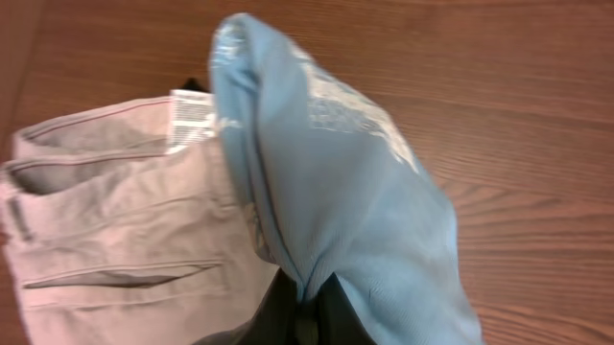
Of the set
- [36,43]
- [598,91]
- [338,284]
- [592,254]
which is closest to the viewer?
[338,284]

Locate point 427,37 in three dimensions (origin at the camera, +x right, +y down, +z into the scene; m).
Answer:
(0.142, -0.161, 0.368)

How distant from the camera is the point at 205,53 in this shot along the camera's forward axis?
38.2 centimetres

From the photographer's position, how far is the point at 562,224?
1.077ft

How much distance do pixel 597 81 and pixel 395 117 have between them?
0.745ft

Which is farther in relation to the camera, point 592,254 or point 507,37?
point 507,37

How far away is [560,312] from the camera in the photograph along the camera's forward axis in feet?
1.040

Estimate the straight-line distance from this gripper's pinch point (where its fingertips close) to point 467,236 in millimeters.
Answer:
297

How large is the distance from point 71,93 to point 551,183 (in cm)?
57.5

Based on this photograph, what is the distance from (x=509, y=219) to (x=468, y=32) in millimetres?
222

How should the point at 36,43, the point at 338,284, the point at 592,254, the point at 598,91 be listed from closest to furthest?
the point at 338,284
the point at 592,254
the point at 598,91
the point at 36,43

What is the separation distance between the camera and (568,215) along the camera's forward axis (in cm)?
32.9

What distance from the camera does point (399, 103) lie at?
1.181ft

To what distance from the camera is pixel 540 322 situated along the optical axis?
31.7 cm

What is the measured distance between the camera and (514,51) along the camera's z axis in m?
0.358

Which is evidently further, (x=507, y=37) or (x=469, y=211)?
(x=507, y=37)

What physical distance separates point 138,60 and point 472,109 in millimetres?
407

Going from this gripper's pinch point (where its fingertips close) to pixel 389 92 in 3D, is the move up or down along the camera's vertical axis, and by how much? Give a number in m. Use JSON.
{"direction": "up", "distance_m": 0.128}

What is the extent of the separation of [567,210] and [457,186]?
0.117 m

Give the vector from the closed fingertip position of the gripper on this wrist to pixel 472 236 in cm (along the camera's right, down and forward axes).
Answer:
(17.8, 3.4, 23.8)

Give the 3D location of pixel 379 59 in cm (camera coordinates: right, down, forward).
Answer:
(8.5, -13.5, 36.9)

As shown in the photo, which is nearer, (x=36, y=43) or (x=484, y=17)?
(x=484, y=17)

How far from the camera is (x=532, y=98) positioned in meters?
0.349

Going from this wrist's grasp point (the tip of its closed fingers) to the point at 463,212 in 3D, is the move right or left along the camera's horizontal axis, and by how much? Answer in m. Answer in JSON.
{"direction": "right", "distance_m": 0.171}

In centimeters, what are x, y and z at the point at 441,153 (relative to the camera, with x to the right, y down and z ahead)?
(15.0, -2.2, 34.8)

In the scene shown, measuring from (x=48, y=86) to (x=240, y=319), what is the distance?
0.380m

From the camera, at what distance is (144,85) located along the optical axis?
0.382 m
